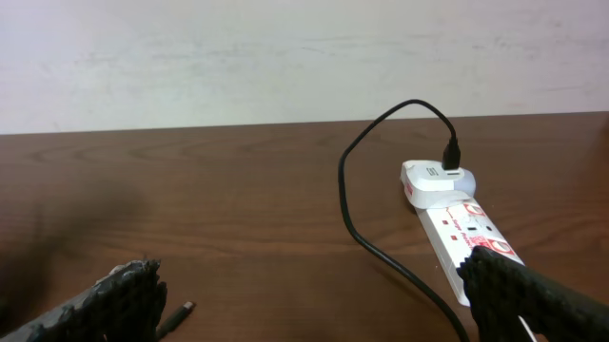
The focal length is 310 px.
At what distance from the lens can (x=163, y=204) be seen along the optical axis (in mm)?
407

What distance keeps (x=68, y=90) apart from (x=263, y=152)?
0.419 m

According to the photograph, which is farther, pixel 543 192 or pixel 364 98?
pixel 364 98

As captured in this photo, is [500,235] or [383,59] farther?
[383,59]

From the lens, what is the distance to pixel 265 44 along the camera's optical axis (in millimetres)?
536

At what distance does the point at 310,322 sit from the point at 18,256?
0.334m

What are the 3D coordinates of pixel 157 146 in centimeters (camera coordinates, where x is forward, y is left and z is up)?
(55.6, 26.0, 4.1)

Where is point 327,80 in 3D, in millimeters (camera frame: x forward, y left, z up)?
(563, -48, 163)

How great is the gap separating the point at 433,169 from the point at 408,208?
61 mm

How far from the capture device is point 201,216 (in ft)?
1.249

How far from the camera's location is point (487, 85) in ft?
1.822

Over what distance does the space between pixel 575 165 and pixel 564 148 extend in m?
0.055

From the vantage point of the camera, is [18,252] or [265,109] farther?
[265,109]

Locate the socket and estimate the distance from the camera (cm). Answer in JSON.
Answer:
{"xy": [465, 228], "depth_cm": 29.3}

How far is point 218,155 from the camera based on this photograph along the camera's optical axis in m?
0.514

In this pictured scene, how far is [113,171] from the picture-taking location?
49.1 cm

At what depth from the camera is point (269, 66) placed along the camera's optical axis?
556mm

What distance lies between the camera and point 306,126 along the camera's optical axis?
1.943ft

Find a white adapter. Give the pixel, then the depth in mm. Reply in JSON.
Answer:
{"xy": [437, 180], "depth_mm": 317}
